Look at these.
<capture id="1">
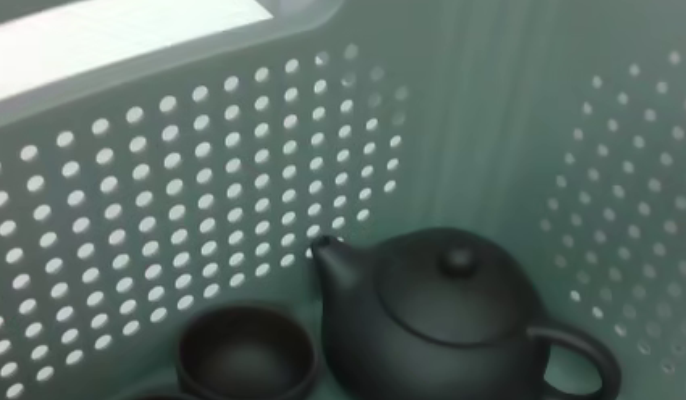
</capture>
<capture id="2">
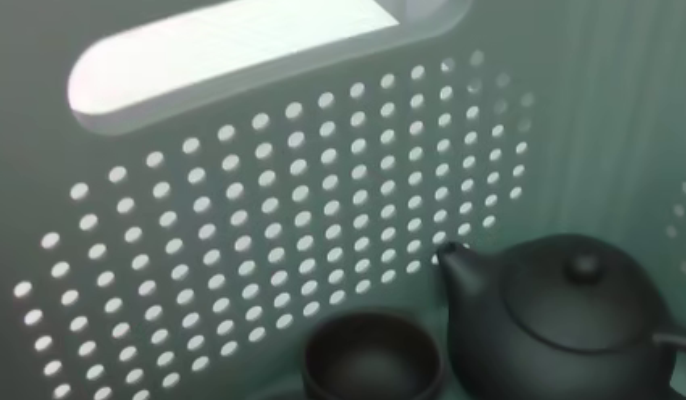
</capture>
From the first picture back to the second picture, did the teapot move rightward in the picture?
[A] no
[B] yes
[B] yes
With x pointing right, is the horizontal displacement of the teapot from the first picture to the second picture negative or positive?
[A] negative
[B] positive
[B] positive
